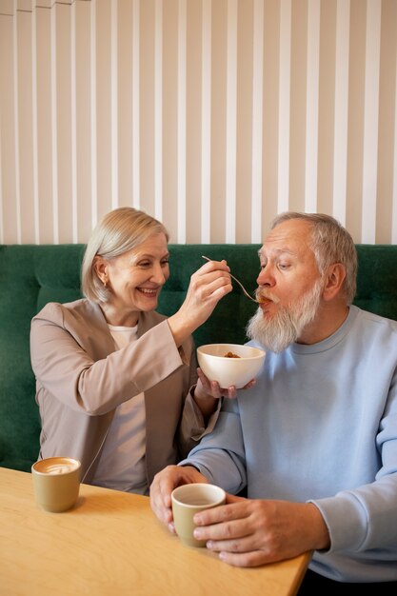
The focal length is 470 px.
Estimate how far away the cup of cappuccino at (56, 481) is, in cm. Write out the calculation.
Edges: (55, 457), (55, 513)
Real span ~ 10.8 cm
Span in pixels = 513 - 457 = 56 px
Distance = focal length * real span / span in pixels = 470 * 10.8 / 56 = 90.6 cm
